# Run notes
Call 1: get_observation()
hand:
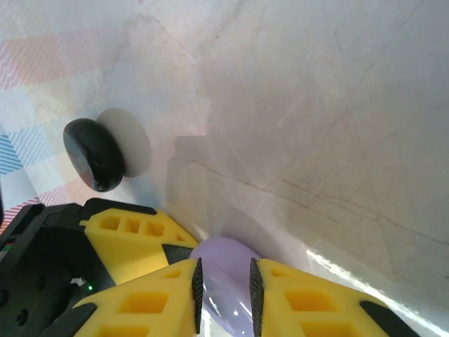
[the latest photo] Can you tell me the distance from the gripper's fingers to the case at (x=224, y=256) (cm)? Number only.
2.0
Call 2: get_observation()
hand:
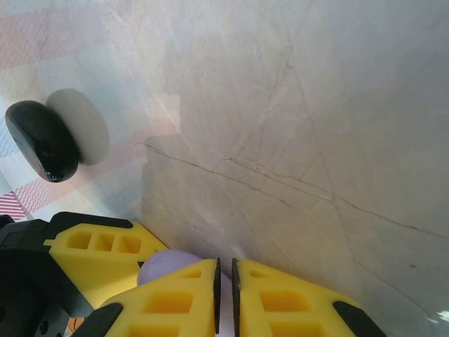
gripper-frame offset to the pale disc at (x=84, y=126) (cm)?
left by 7.0 / up by 3.1 / forward by 6.3
